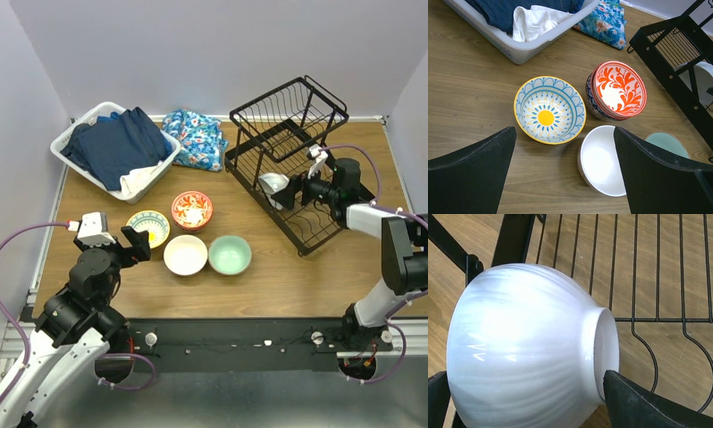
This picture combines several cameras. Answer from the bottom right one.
measured fingertip distance to the white bowl located at (521, 355):
3.1 cm
lateral correction for the dish rack located at (514, 228):
1.2 cm left
the dish rack located at (514, 228) along-axis offset from the gripper tips:
14.3 cm
